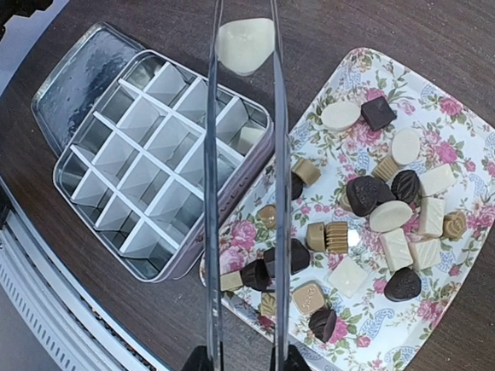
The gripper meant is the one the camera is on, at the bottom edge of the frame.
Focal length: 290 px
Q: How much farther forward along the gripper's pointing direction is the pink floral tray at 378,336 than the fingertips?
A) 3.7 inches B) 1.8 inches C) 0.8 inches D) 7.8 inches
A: A
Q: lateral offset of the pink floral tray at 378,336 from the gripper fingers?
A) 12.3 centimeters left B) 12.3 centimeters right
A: B
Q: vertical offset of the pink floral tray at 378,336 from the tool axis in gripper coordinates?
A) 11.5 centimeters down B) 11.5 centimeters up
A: A
